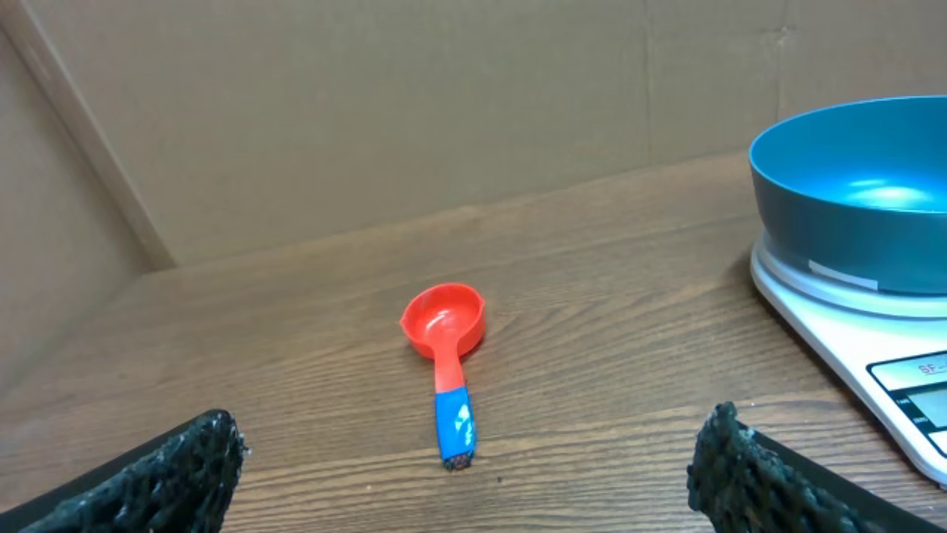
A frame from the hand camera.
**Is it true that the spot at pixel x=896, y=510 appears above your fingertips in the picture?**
Nope

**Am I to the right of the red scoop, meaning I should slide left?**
Yep

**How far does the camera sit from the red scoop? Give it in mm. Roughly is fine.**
388 millimeters

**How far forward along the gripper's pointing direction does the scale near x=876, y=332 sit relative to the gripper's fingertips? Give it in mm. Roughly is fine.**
155 millimeters

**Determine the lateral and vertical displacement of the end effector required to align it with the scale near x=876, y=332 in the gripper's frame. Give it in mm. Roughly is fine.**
227 millimeters to the right, 79 millimeters down

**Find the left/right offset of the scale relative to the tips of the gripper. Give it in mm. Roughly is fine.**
227 millimeters to the right

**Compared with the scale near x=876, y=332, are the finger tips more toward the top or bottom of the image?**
Bottom

